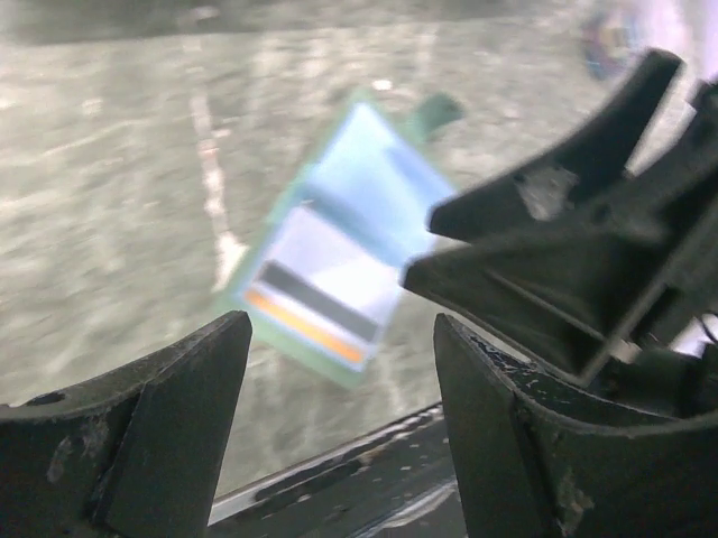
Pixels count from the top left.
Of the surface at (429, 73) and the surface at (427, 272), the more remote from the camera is the surface at (429, 73).
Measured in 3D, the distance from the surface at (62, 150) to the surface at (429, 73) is 0.226 m.
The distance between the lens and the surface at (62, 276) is 0.196 m.
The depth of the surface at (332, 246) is 0.268 m.
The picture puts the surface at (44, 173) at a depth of 0.191 m.
